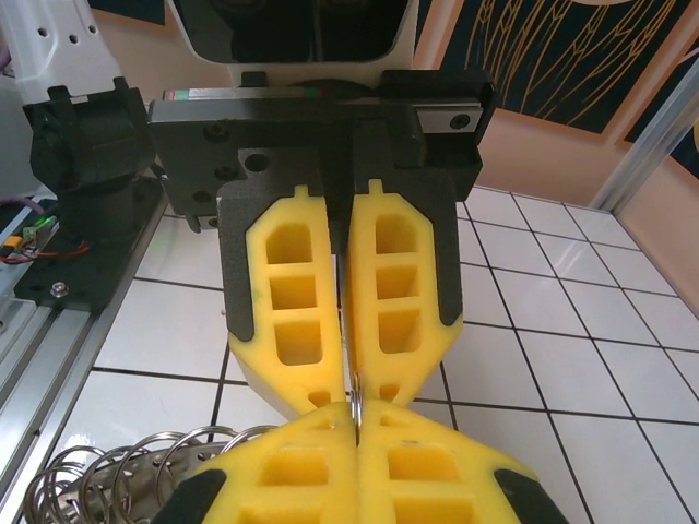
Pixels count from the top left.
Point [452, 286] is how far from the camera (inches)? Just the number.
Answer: 4.2
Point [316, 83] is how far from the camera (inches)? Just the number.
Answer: 5.0
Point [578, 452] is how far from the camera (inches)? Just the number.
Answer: 15.0
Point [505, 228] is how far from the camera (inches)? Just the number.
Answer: 24.9
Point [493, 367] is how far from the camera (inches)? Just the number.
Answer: 16.9
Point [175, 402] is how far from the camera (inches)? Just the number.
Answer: 12.9
